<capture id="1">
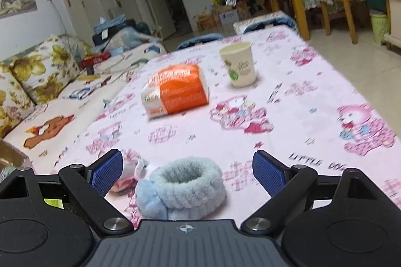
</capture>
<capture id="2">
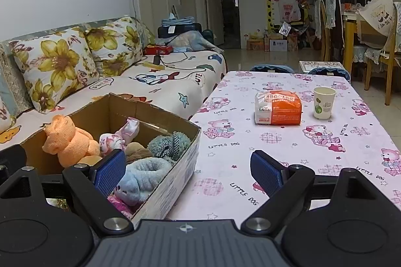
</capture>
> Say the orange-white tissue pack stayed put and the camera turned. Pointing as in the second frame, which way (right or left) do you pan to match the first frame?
Right
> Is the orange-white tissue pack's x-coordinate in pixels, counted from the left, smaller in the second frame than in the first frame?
No
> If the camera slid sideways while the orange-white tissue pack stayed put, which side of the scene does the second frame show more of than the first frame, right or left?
Left
